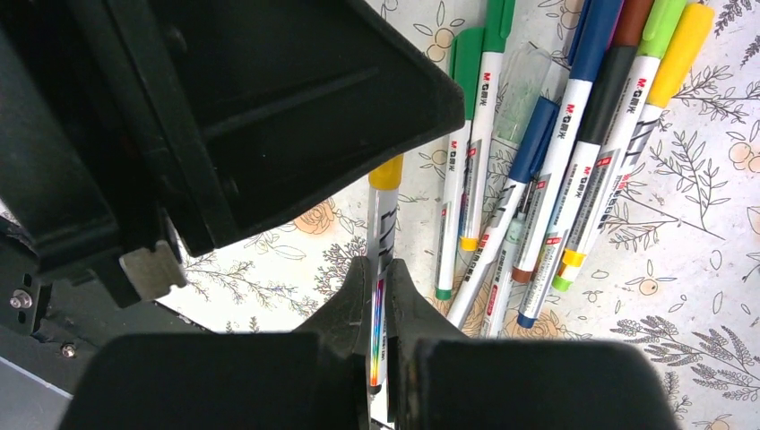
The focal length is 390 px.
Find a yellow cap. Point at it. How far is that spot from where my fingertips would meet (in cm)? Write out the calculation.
Where the fingertips would meet: pixel (381, 267), depth ~ 14.9 cm
Yellow cap: pixel (695, 22), depth ~ 16.1 cm
Ahead = object depth - fingertip depth = 16.1 - 14.9 = 1.2 cm
Right of the fingertips ~ 13.2 cm
Down from the fingertips ~ -10.1 cm
Total distance = sqrt(ahead**2 + right**2 + down**2) = sqrt(1.2**2 + 13.2**2 + (-10.1)**2) = 16.7 cm
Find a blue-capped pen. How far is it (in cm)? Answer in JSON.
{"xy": [529, 157], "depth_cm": 18.9}
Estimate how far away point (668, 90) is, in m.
0.17
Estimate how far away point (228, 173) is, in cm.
8.5
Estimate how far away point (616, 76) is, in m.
0.16
